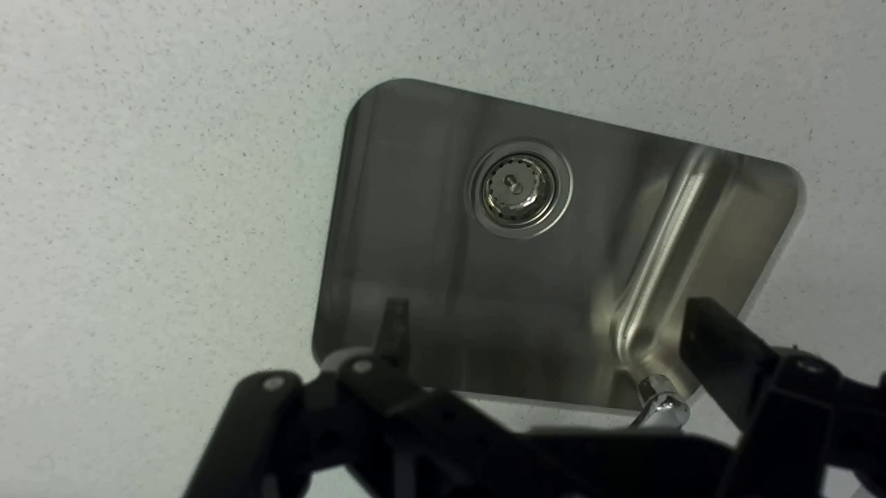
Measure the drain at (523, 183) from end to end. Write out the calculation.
Actual span ≈ 11.0 cm
Edges: (492, 231), (548, 146)
Span in pixels = √((548 − 492)² + (231 − 146)²) = 102 px
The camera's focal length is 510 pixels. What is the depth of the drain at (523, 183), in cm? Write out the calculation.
Depth = focal length × actual span ÷ span in pixels = 510 × 11.0 ÷ 102 = 55.0 cm
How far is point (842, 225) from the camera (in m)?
0.42
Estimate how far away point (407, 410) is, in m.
0.09
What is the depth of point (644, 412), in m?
0.30
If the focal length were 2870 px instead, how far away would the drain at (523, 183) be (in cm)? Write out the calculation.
Depth = focal length × actual span ÷ span in pixels = 2870 × 11.0 ÷ 102 = 309.5 cm
